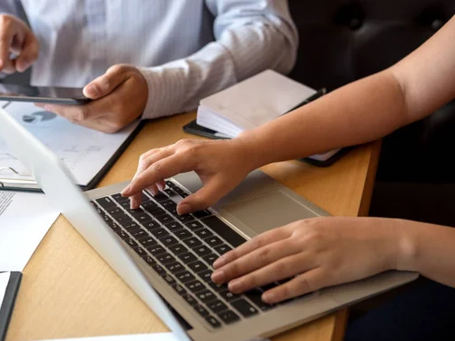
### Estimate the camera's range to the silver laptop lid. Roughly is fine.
77 cm

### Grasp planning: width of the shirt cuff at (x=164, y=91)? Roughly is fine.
6 cm

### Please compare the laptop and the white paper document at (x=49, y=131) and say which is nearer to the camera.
The laptop

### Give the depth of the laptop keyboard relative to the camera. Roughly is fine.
82 cm

